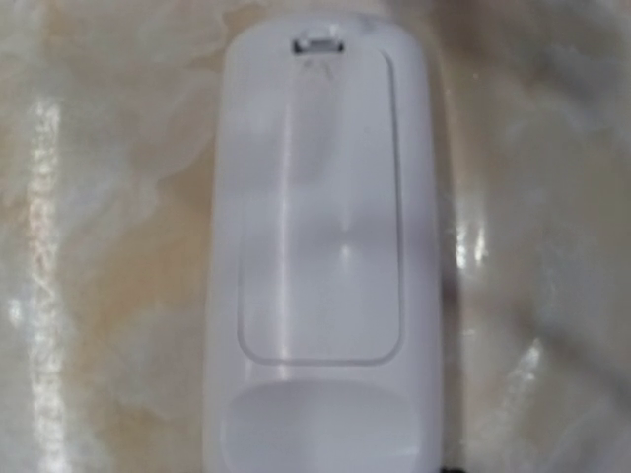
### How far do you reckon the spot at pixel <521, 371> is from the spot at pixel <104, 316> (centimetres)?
About 9.3 cm

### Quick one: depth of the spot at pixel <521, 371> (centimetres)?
About 10.6 cm

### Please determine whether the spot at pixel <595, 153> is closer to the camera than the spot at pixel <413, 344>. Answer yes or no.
No

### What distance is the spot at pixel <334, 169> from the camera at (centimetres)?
About 9.3 cm

